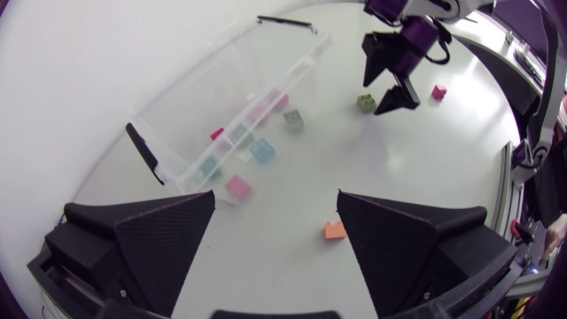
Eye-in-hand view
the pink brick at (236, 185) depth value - 10.8 inches
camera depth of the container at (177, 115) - 12.1 inches
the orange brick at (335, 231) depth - 9.8 inches
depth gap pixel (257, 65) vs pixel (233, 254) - 4.4 inches
